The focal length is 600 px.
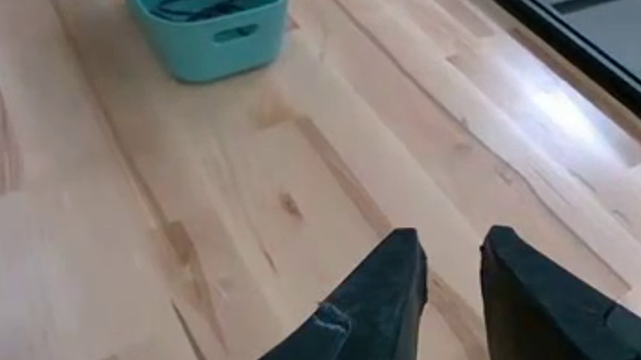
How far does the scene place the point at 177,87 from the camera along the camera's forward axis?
44.4 cm

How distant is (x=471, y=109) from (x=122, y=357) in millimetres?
282

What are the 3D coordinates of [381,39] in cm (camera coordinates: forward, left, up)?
(49.2, -5.2, 11.7)

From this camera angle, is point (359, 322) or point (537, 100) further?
point (537, 100)

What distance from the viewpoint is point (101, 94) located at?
1.430ft

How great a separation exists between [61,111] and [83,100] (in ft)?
0.054

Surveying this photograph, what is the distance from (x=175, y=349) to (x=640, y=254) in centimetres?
27.6

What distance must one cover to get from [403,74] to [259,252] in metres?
0.193

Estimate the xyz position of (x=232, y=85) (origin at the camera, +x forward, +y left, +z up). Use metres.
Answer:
(0.446, 0.062, 0.069)

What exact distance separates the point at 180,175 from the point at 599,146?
29.2cm

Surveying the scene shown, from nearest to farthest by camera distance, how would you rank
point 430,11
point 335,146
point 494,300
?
1. point 494,300
2. point 335,146
3. point 430,11

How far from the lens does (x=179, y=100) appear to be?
1.423 ft

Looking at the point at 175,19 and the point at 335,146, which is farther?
the point at 175,19

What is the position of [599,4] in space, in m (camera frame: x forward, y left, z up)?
(2.154, -1.075, 0.677)

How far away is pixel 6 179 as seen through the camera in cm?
38.3

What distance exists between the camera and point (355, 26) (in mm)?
503

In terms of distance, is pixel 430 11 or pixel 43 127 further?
pixel 430 11

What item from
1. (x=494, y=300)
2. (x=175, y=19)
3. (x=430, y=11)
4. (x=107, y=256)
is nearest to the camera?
(x=494, y=300)

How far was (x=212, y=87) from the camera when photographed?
0.446 metres

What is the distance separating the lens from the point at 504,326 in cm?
8.8

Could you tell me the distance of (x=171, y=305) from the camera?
12.89 inches

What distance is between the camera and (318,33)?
1.624 feet

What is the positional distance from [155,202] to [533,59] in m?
0.318
